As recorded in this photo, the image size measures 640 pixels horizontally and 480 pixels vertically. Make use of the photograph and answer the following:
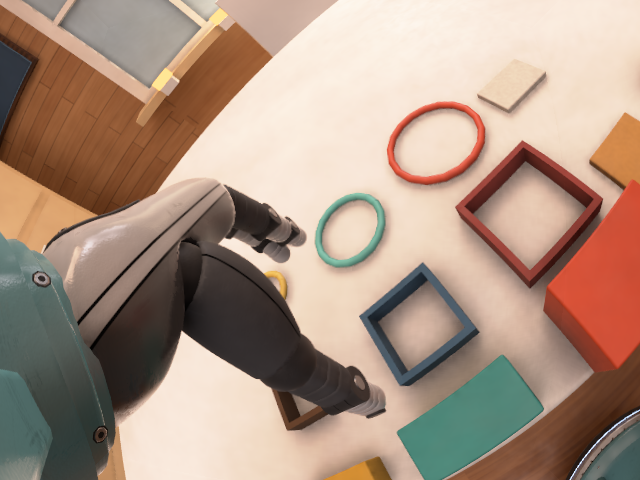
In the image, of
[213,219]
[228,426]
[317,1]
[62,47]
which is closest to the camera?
[213,219]

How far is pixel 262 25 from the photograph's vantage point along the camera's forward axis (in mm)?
1119

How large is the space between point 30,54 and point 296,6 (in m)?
1.770

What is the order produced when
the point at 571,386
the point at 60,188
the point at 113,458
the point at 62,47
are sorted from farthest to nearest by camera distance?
the point at 60,188 > the point at 62,47 > the point at 113,458 > the point at 571,386

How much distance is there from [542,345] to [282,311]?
209 millimetres

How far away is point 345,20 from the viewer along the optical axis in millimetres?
620

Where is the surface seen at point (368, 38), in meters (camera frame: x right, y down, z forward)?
(0.094, -0.389, 0.515)

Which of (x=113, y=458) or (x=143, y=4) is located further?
(x=143, y=4)

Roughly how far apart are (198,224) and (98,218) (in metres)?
0.032

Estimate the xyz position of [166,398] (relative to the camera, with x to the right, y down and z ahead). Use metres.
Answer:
(-0.260, 0.268, 0.440)

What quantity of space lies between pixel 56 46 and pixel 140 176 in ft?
3.969

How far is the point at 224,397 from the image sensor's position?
0.361 m

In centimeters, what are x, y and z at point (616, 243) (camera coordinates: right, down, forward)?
(17.5, 0.2, 12.6)

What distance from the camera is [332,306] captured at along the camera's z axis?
322 mm

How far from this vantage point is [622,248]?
123 millimetres

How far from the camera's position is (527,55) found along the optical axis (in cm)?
28.4

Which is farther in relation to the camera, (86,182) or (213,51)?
(86,182)

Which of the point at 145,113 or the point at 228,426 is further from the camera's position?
the point at 145,113

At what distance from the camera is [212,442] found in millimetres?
340

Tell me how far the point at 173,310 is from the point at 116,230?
24 millimetres

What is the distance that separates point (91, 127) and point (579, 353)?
2536 mm

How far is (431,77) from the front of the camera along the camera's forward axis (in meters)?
0.370

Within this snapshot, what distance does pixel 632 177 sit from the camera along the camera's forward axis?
0.548ft
